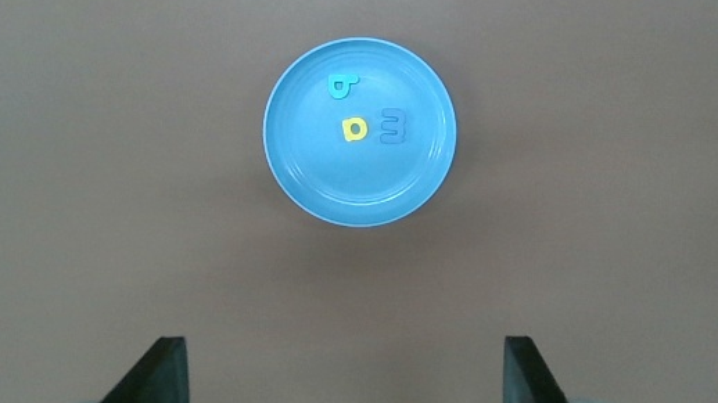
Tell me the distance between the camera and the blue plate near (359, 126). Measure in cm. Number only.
56.6
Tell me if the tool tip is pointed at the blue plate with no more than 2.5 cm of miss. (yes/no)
no
